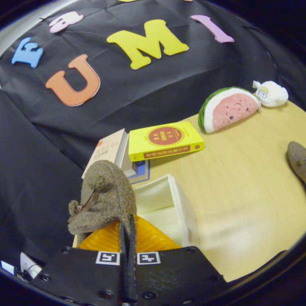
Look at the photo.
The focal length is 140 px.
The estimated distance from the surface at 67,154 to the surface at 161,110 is 28.9 inches.
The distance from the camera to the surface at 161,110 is 29.5 inches.
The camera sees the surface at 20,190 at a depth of 18.5 inches.
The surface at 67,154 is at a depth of 33.5 inches.
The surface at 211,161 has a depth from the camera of 16.8 inches.
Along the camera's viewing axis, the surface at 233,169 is 14.1 inches out.
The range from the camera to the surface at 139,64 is 22.3 inches.
